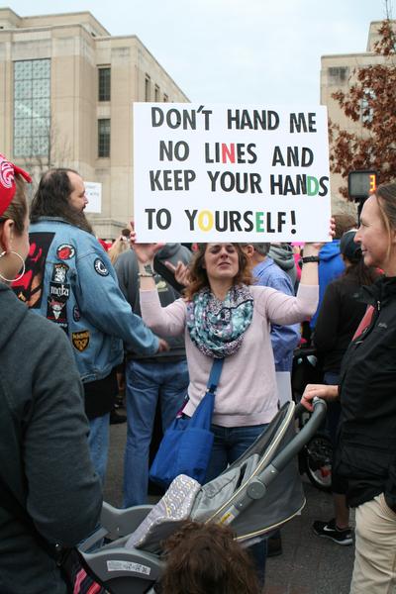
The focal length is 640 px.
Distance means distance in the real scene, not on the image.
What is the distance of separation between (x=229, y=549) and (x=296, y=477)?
2.86 ft

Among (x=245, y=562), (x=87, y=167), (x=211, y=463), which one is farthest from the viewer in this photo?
(x=87, y=167)

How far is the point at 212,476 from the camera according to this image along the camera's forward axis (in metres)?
3.22

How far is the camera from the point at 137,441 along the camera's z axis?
4.42 metres

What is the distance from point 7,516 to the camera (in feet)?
4.90

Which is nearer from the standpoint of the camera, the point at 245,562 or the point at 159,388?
the point at 245,562

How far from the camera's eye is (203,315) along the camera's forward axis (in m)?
3.29

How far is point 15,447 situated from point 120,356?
2076 millimetres

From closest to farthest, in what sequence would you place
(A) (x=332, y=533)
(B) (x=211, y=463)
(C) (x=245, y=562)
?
(C) (x=245, y=562) < (B) (x=211, y=463) < (A) (x=332, y=533)

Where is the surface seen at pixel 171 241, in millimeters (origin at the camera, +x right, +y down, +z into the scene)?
(-135, -287, 3266)

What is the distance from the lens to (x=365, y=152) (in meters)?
17.2

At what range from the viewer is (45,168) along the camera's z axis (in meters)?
41.8

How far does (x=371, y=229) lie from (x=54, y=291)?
1.57 m

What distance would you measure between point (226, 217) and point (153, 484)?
2.73m

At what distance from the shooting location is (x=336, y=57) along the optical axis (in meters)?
39.1

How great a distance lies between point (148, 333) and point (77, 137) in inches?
1815

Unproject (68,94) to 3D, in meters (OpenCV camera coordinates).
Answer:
(-9.62, -15.08, 47.31)

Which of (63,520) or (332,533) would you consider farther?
(332,533)

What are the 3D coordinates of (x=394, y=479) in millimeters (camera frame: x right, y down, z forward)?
(716, 665, 2314)

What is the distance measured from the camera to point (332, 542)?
14.3ft

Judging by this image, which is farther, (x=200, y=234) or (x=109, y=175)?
(x=109, y=175)

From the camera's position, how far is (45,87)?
4784 cm

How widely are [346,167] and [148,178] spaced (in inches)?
601
